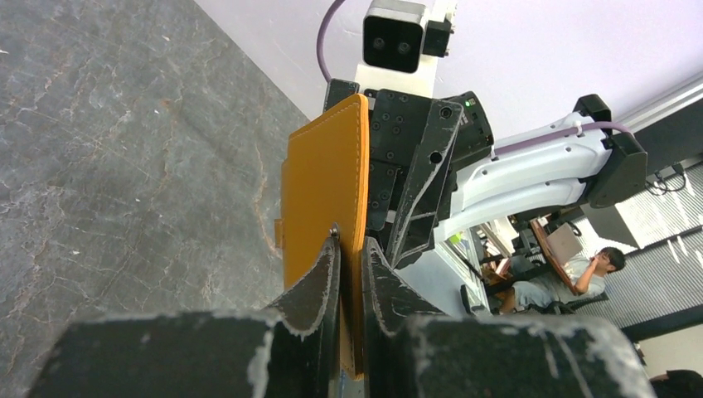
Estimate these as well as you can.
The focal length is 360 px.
(1) Estimate the camera's range to the point at column 575, row 191.
Solution: 427 mm.
(2) Tell me the distance from the viewpoint to the point at column 50, row 254.
Solution: 251 mm.
(3) If you stretched a string from the point at column 549, row 39 straight to the point at column 18, row 304, how long would it be?
Solution: 761 mm.
(4) How far from the camera would you say the point at column 64, row 109 is?
Solution: 313 mm.
